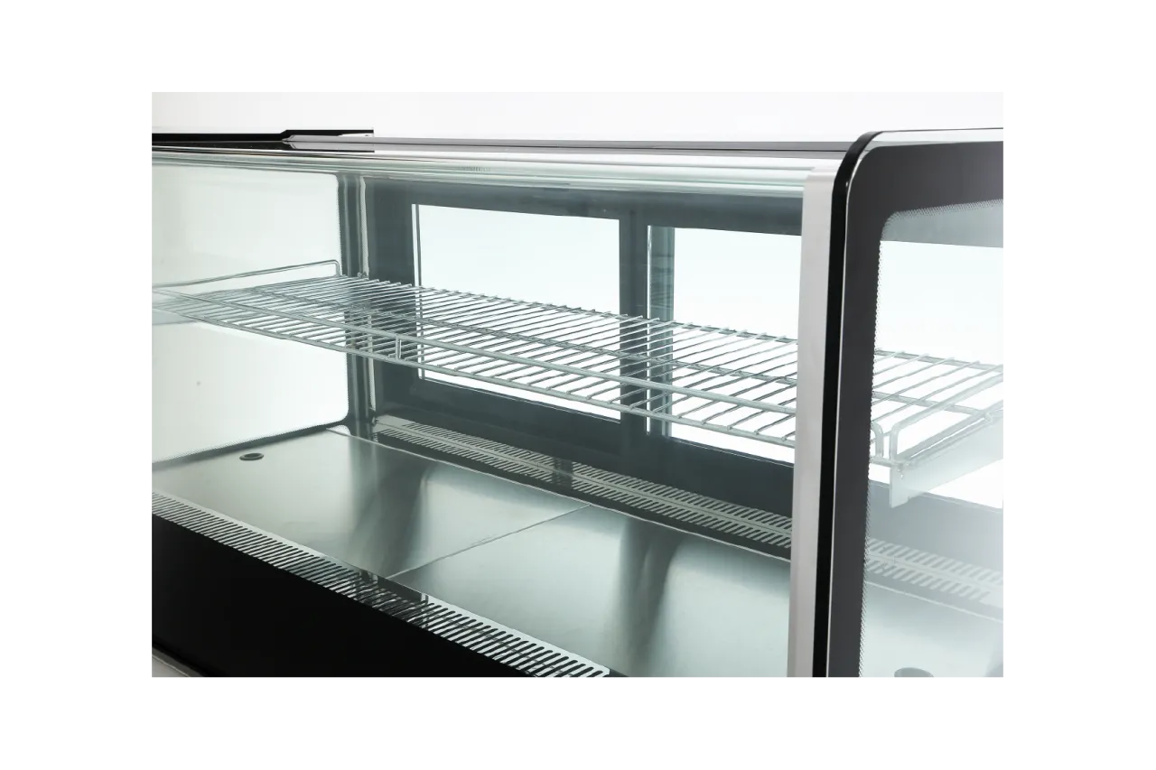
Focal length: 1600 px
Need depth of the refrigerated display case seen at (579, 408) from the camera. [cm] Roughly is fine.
Approximately 183 cm
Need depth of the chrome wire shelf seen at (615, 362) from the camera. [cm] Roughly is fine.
Approximately 169 cm
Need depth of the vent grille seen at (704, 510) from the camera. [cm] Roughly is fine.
Approximately 177 cm
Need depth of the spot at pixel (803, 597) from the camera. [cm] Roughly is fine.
Approximately 140 cm
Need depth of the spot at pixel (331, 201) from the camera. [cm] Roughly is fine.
Approximately 183 cm
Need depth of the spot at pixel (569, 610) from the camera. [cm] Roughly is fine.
Approximately 176 cm
